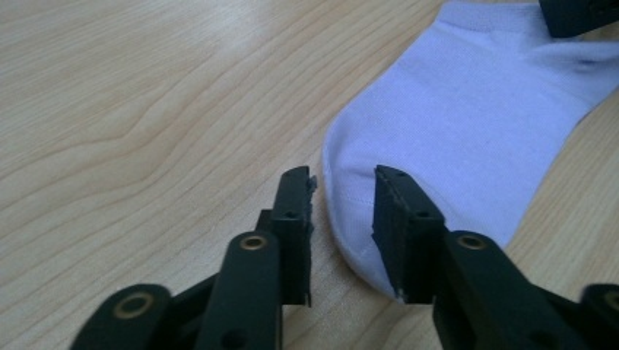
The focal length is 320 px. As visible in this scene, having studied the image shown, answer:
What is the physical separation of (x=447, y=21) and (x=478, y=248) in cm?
15.0

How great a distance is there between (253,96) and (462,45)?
11.1 cm

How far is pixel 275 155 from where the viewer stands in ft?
0.437

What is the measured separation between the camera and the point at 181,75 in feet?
0.499

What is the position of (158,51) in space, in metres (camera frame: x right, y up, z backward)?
(-0.076, 0.062, -0.159)

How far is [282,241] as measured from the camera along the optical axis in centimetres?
7.4

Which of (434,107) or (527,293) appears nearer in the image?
(527,293)

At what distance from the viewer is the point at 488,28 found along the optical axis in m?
0.167

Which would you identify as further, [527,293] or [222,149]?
[222,149]

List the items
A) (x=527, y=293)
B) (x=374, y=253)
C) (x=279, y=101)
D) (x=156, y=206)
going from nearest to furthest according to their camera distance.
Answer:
(x=527, y=293), (x=374, y=253), (x=156, y=206), (x=279, y=101)

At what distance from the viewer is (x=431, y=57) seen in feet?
0.517

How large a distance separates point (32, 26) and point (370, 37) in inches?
6.92

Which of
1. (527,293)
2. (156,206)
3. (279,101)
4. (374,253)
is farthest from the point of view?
(279,101)

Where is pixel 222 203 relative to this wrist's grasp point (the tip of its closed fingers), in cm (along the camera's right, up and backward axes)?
(-4.4, -0.9, -1.1)

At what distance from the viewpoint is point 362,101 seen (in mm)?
137

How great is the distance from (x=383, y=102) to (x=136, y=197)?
10.8 cm

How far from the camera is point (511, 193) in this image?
11.2 cm

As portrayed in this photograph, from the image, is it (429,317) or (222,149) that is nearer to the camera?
(429,317)

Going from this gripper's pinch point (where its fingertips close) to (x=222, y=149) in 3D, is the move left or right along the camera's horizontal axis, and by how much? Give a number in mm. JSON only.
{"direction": "left", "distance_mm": 47}

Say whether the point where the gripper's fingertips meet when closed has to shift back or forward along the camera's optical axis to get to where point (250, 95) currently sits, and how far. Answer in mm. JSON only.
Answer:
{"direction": "forward", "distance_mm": 36}

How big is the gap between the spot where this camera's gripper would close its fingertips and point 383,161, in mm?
20

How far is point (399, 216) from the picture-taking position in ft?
0.256

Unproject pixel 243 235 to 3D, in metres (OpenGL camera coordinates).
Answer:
(-0.015, -0.014, -0.073)

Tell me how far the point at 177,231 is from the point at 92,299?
0.111 feet

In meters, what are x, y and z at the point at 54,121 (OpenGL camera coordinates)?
(-0.111, 0.023, -0.137)

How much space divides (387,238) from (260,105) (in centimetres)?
8.9

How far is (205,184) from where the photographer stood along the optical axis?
0.126 meters
